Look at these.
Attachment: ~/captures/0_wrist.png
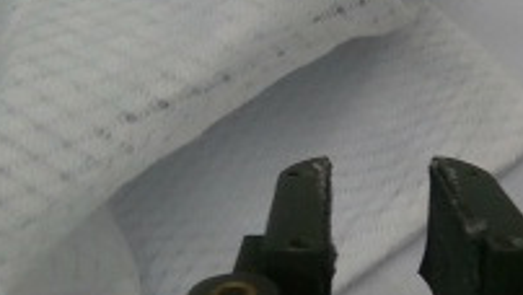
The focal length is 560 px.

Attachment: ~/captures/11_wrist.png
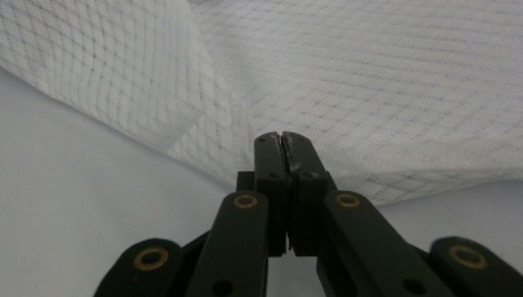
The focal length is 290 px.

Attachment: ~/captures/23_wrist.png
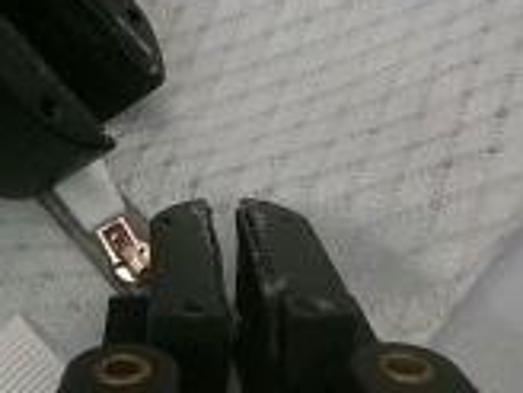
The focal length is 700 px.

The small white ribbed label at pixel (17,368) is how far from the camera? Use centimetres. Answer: Roughly 9.8 cm
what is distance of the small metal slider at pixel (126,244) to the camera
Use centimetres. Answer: Roughly 11.5 cm
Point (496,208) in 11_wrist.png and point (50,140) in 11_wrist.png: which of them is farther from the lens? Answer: Point (50,140) in 11_wrist.png
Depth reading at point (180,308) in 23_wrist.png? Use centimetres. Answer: Roughly 7.3 cm
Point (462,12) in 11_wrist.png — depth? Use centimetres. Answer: Roughly 14.8 cm
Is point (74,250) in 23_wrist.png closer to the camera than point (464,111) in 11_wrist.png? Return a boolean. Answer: True
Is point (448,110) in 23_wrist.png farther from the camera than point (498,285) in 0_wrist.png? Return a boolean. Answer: True
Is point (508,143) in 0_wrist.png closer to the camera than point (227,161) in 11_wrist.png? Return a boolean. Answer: False
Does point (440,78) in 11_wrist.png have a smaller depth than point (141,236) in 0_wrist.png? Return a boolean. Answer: True
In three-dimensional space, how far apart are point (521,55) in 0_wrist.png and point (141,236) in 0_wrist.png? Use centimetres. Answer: Roughly 13.5 cm
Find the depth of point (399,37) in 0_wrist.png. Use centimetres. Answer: Roughly 19.4 cm
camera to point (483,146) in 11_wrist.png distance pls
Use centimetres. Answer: Roughly 13.0 cm
